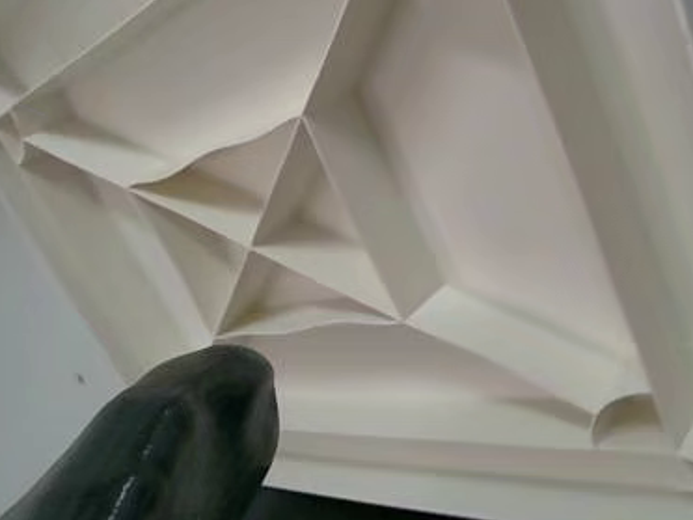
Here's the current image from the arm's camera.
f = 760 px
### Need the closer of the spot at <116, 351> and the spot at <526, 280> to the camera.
spot at <526, 280>

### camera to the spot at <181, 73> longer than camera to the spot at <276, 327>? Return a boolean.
false

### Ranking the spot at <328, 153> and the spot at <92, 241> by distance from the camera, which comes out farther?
spot at <92, 241>

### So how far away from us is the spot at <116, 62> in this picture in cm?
43.1

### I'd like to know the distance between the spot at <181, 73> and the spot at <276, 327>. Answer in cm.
15.4

